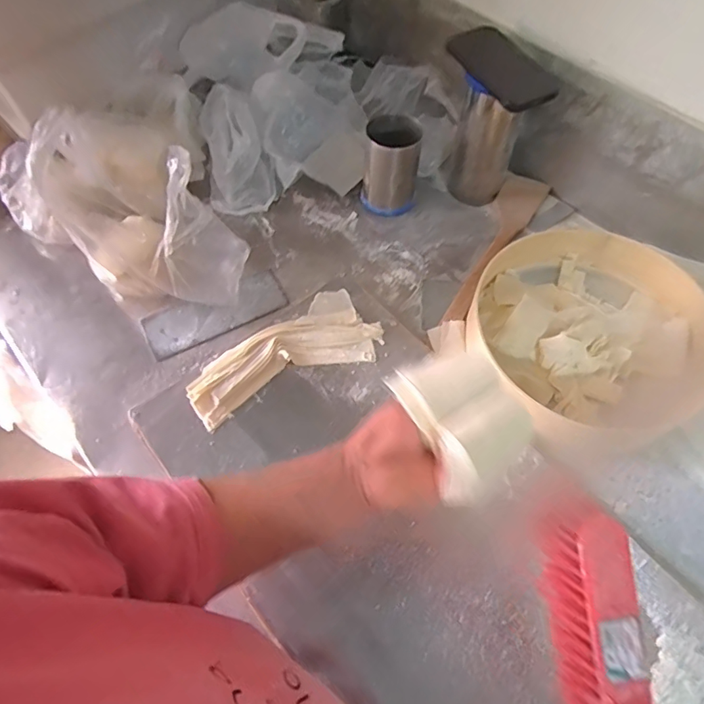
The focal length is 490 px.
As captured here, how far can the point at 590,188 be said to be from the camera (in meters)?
0.772

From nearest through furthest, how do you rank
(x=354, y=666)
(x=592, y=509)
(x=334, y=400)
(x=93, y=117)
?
(x=592, y=509), (x=354, y=666), (x=334, y=400), (x=93, y=117)

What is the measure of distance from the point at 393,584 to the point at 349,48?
92.2cm

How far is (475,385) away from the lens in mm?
367

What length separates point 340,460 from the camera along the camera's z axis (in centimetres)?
37.5

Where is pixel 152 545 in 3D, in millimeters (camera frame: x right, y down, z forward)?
(-127, 123, 312)

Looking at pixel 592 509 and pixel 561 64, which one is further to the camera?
pixel 561 64

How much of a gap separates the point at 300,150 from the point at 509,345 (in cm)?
46.2

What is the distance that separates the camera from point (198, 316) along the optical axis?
0.686 meters

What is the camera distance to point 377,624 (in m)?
0.487

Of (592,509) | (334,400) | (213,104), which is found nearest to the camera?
(592,509)

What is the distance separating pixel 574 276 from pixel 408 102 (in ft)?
1.352

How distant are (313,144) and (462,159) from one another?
0.800 feet

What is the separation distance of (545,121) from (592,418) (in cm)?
45.8

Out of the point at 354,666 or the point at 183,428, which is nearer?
the point at 354,666

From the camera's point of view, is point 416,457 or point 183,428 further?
point 183,428

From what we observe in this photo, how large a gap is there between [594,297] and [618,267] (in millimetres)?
68

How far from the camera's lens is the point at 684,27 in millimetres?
583

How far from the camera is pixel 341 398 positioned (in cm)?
61.2

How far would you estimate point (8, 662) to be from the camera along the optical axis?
0.617 feet

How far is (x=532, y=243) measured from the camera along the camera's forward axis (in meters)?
0.679

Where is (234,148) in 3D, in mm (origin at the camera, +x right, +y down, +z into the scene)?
(-184, -319, 769)

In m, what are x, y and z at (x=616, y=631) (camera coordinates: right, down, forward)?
(0.185, 0.196, 0.343)
